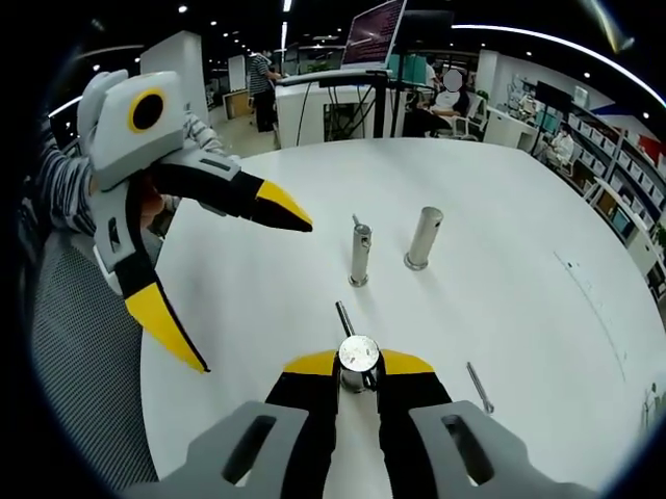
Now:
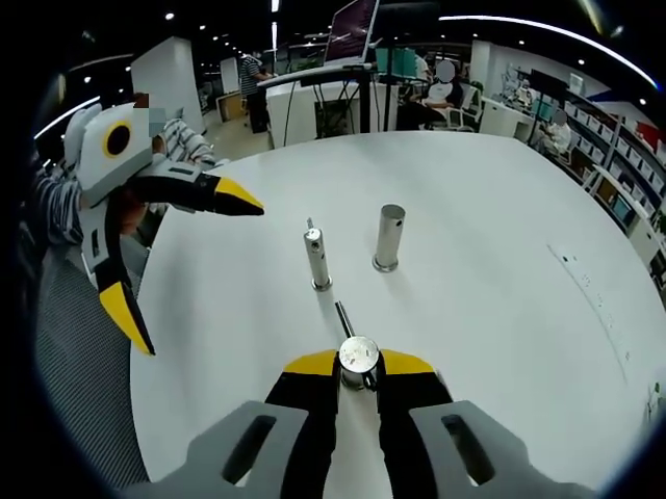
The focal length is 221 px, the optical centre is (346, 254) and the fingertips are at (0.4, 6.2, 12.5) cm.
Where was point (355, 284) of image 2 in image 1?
[390, 281]
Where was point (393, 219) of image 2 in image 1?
[433, 221]
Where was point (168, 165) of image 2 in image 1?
[199, 155]
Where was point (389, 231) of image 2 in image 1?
[426, 231]
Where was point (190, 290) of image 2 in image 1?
[213, 289]
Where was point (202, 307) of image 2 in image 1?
[227, 305]
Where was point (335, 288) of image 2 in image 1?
[370, 284]
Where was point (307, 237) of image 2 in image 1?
[356, 232]
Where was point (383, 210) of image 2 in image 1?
[423, 211]
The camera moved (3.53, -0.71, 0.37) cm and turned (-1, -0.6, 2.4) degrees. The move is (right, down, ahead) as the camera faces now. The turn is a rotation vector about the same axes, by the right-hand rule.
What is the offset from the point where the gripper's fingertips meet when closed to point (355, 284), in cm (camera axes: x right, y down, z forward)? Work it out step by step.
In image 1: (390, 281)
Lens distortion: small
Corrected for the turn = (390, 281) rotated by (1, 0.6, -2.4) degrees = (393, 275)
Shift in x = 393 - 355 = 38 px
Pixels from centre = 393 - 346 = 47 px
Depth = (focal length * move right - pixels from centre * move ahead) / shift = (221 * 3.53 - 47 * 0.37) / 38 = (780.13 - 17.39) / 38 = 762.74 / 38 = 20.1 cm
Right of the camera = (x - centre x) * depth / focal length = (355 - 346) * 20.1 / 221 = 0.8 cm
Down from the camera = (y - centre y) * depth / focal length = (284 - 254) * 20.1 / 221 = 2.7 cm
Offset = (right, down, depth) - fingertips = (0.8, 2.7, 20.1) - (0.4, 6.2, 12.5) = (0.4, -3.5, 7.6) cm
Would the fingertips close on that exact spot? no
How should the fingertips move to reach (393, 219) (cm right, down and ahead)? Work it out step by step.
In image 1: (433, 221)
Lens distortion: too large to triangulate
Estimated depth: about 16.7 cm
Right of the camera: about 3.7 cm
Down from the camera: about -2.7 cm
Offset = (right, down, depth) - fingertips = (3.7, -2.7, 16.7) - (0.4, 6.2, 12.5) = (3.3, -8.9, 4.2) cm
Would the fingertips close on that exact spot? no
